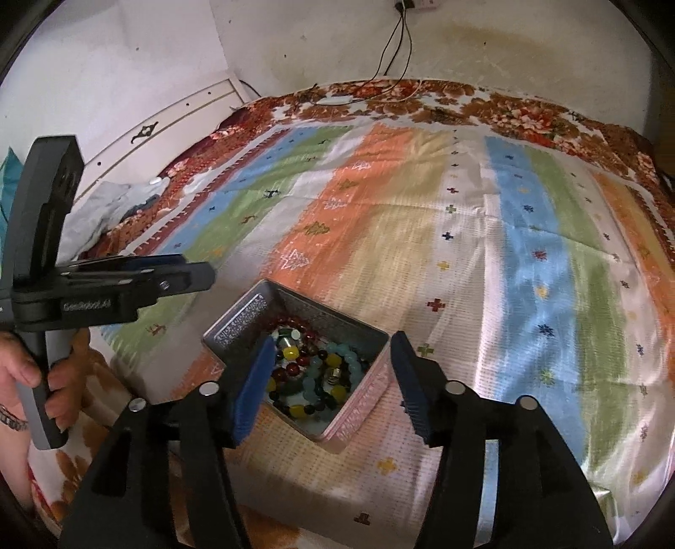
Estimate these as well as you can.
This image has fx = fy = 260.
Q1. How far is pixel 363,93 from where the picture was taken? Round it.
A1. Roughly 85cm from the viewpoint.

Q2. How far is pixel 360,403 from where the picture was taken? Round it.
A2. Roughly 16cm from the viewpoint.

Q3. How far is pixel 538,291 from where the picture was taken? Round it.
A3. Roughly 25cm from the viewpoint.

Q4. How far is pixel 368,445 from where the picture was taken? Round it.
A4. Roughly 18cm from the viewpoint.

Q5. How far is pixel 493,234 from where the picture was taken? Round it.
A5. Roughly 32cm from the viewpoint.

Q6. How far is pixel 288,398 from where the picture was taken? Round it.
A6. Roughly 23cm from the viewpoint.

